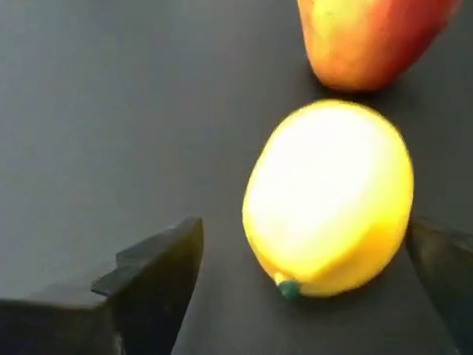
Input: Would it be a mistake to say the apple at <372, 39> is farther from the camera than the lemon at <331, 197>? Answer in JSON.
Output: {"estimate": "no"}
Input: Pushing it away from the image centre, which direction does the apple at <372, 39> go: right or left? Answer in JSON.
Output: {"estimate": "right"}
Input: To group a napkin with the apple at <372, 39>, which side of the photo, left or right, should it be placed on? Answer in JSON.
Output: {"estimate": "right"}
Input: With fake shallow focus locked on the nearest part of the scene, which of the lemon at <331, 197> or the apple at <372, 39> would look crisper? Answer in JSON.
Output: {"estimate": "the lemon"}
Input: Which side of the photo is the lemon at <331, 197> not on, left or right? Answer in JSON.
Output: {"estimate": "left"}
